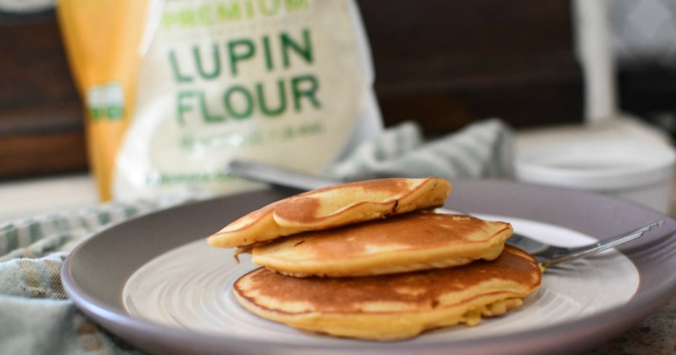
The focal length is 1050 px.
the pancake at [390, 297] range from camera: 36.3 cm.
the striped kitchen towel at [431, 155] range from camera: 66.0 cm.
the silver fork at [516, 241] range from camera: 46.1 cm.
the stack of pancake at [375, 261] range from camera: 36.6 cm.
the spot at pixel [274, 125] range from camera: 69.6 cm.
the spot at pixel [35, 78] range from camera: 83.9 cm.
